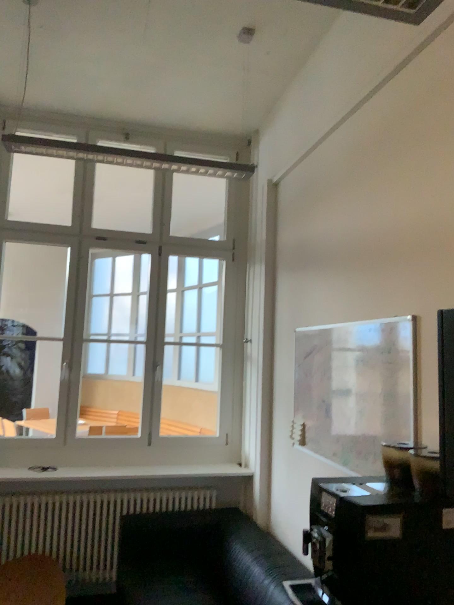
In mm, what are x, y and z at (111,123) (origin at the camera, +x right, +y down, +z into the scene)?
(-898, -1352, 3932)

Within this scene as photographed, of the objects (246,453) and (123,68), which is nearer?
(123,68)

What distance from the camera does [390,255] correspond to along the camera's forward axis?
2.11 m

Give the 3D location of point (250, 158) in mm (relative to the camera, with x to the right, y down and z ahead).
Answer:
(205, -1146, 4191)

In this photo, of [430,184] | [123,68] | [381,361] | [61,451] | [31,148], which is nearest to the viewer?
[430,184]

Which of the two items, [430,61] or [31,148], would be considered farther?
[31,148]

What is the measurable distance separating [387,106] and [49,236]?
105 inches

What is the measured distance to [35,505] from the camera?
137 inches

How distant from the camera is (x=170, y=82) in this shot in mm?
3340

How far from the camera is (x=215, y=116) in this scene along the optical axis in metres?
3.79

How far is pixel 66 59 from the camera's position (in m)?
3.13

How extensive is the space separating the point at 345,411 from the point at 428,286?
30.9 inches

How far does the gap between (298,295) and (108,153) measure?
1.36 metres

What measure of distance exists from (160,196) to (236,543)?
2.54 meters

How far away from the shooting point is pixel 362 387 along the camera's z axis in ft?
7.27

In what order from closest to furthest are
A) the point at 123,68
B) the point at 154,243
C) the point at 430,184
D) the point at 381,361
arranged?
1. the point at 430,184
2. the point at 381,361
3. the point at 123,68
4. the point at 154,243

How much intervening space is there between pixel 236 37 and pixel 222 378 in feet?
8.25

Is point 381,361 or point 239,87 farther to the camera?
point 239,87

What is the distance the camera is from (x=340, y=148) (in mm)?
2609

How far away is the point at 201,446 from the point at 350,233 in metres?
2.30

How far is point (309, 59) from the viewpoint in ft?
9.90

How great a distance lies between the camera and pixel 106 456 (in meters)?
3.72

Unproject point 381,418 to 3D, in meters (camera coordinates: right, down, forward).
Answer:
(0.64, 0.50, 2.07)
